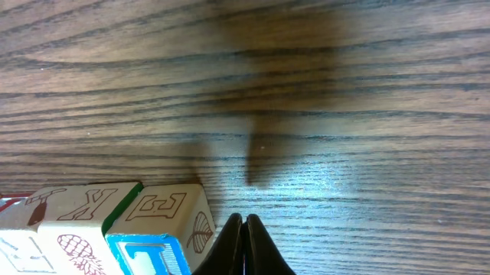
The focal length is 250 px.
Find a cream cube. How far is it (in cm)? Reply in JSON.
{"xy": [158, 236], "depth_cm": 8.6}
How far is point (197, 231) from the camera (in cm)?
10.1
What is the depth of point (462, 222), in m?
0.10
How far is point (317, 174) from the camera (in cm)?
10.1
